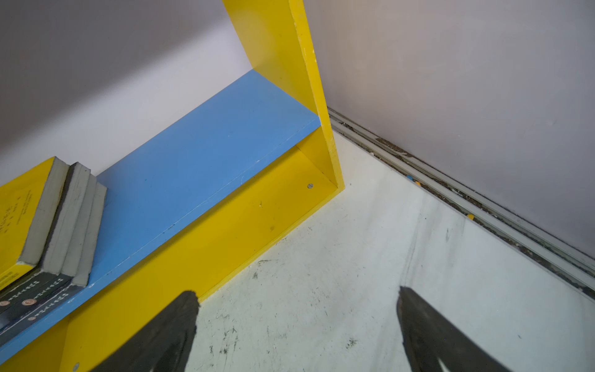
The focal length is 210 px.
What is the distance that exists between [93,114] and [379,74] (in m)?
0.480

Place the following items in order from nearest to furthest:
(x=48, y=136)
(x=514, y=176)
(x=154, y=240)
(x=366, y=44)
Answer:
(x=154, y=240) < (x=514, y=176) < (x=366, y=44) < (x=48, y=136)

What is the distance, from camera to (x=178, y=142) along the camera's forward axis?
30.1cm

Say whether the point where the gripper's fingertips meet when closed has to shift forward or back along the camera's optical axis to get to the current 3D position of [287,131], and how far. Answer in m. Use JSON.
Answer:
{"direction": "forward", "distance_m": 0.136}

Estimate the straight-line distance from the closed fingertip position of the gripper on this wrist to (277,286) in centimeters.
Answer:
20.9

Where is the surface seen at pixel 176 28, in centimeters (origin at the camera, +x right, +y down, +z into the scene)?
(-19.9, -24.1, 35.4)

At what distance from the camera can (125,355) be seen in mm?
61

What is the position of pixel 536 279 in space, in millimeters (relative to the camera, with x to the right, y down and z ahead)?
(233, 90, 201)

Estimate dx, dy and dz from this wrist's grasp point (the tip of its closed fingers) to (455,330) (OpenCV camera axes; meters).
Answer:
(0.053, -0.005, -0.027)

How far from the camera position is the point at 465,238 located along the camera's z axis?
0.242 meters

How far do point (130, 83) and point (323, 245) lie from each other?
1.349 feet

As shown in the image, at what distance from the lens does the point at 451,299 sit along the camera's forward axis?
215 mm

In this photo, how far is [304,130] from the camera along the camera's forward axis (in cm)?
22.7

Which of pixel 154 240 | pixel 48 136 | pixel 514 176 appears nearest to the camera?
pixel 154 240

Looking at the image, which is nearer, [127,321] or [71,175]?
[71,175]

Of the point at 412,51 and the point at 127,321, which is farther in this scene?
the point at 127,321

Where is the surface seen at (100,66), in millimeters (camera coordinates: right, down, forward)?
(-308, -170, 332)

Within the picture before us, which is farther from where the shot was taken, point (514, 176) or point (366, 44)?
point (366, 44)

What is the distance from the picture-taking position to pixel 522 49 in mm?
180

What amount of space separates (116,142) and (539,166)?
0.615 metres

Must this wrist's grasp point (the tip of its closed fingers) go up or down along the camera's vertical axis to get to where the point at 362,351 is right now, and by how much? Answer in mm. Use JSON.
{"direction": "down", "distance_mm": 117}

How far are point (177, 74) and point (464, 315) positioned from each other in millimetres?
527

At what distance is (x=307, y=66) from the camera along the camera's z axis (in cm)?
18.4

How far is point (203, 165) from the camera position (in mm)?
249

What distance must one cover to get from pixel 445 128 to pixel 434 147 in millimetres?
41

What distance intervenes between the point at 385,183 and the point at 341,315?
18.0 cm

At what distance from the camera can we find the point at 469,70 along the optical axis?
22.0 cm
